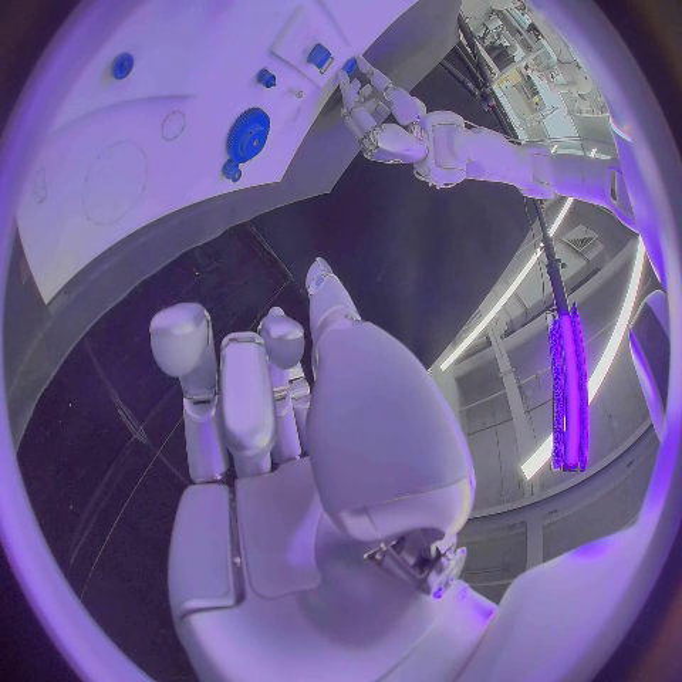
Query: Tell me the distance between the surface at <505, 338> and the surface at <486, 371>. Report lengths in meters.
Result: 0.49 metres
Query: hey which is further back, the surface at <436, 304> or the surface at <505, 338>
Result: the surface at <505, 338>
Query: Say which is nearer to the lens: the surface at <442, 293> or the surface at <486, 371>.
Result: the surface at <442, 293>
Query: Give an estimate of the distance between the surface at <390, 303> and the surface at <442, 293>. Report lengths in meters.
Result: 0.35 metres
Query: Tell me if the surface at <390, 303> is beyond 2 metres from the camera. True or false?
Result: false
